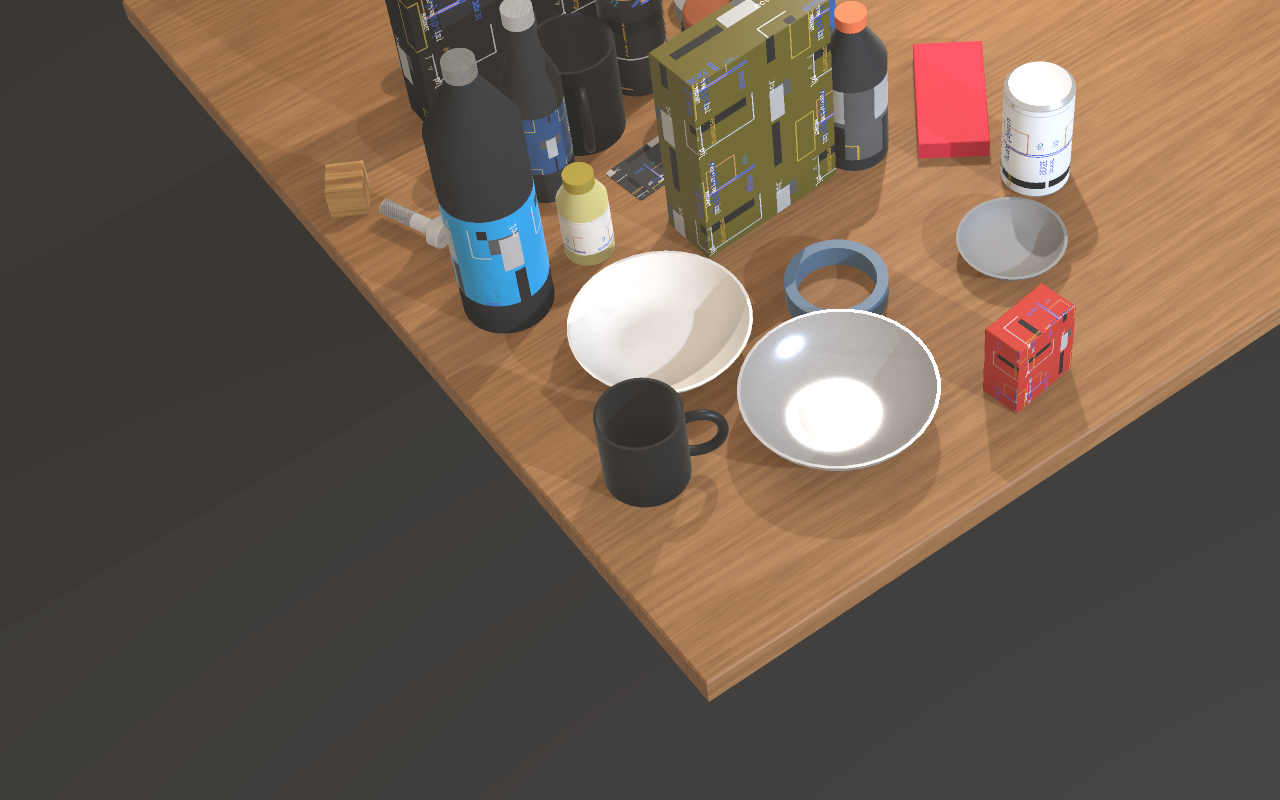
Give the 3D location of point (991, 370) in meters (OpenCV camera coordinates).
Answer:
(0.311, -0.026, 2.022)

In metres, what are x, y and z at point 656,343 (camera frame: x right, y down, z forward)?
(0.015, -0.052, 2.120)

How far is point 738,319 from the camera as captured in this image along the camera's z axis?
2.105m

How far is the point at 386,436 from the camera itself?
9.521ft

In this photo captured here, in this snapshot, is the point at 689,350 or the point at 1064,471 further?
the point at 1064,471

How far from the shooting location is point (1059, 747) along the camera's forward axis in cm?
254.2

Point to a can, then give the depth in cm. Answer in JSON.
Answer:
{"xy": [1037, 128], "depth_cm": 211.5}

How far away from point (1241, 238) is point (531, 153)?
0.674 metres

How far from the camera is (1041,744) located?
2.546 metres

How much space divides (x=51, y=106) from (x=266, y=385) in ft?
2.178

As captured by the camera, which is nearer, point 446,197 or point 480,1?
point 446,197

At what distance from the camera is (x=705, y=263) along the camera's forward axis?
2135 mm

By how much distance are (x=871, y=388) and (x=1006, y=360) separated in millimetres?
134

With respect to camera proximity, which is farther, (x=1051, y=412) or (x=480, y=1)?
(x=480, y=1)

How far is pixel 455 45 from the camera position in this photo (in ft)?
7.376

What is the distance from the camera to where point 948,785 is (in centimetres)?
252.6

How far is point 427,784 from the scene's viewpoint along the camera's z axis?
2589mm

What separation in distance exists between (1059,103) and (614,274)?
17.31 inches
